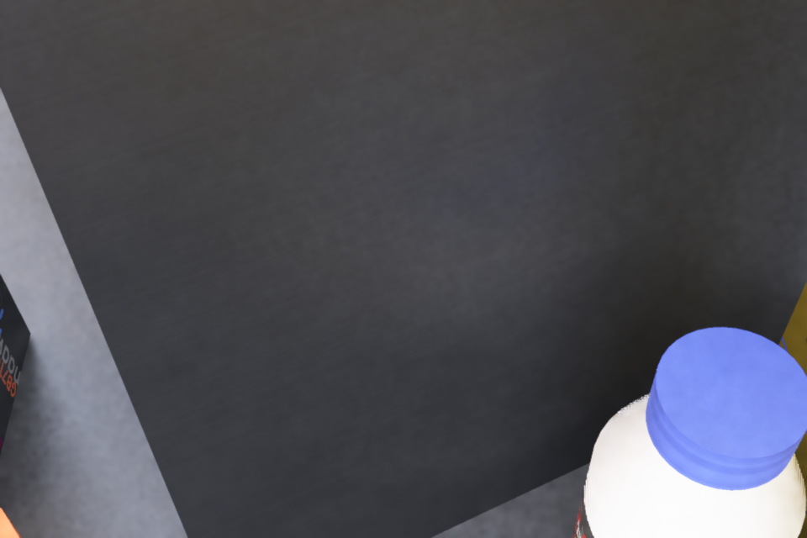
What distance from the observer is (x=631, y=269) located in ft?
0.840

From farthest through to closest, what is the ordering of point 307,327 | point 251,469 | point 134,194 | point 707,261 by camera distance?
point 707,261 > point 251,469 > point 307,327 > point 134,194

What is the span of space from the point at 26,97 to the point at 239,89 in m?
0.032

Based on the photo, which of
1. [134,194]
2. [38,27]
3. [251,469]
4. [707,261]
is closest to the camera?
[38,27]

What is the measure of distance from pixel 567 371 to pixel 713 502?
7.4 centimetres

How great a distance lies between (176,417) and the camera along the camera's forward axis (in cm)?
21.4

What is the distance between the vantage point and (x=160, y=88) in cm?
15.5

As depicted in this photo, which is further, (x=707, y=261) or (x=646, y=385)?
(x=646, y=385)

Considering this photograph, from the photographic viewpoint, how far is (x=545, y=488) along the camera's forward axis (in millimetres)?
326

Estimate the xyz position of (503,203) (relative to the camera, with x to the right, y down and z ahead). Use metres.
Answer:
(0.020, -0.013, 0.213)

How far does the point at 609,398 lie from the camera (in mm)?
304

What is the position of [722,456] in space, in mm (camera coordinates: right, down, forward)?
(60, 35, 197)

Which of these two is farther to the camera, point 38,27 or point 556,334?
point 556,334

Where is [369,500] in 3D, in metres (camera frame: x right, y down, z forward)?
(-0.009, 0.062, 0.281)

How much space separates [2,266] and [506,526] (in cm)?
20.6

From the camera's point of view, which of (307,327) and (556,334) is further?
(556,334)

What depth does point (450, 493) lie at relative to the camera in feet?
0.987

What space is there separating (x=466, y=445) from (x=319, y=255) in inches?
4.09

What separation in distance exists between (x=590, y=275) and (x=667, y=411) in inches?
2.10

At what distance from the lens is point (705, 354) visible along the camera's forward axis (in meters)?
0.211

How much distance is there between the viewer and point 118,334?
18.9cm

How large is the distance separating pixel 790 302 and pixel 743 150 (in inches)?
3.53

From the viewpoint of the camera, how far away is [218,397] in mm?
216
